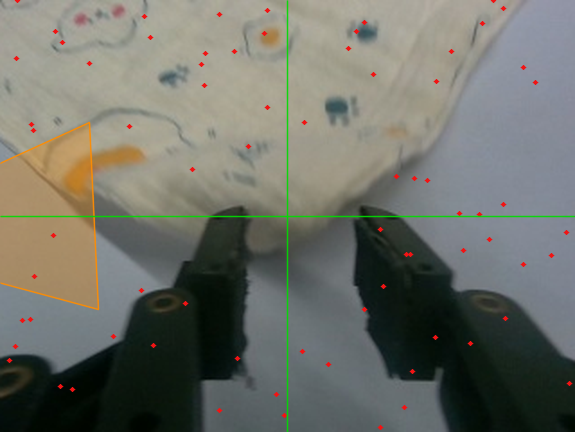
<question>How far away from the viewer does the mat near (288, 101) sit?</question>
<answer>About 184 millimetres.</answer>
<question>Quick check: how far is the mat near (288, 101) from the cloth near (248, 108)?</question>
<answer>About 19 millimetres.</answer>
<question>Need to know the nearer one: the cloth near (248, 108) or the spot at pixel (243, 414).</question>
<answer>The spot at pixel (243, 414).</answer>
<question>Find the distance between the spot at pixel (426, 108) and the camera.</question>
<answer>About 174 millimetres.</answer>
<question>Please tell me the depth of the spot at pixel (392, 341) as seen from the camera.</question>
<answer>About 77 millimetres.</answer>
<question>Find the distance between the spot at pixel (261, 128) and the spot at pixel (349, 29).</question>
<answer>About 73 millimetres.</answer>
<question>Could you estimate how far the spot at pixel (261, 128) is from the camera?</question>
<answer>About 178 millimetres.</answer>
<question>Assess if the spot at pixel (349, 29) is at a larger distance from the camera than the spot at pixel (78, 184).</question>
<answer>Yes.</answer>
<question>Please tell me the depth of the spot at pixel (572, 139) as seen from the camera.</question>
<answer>About 164 millimetres.</answer>
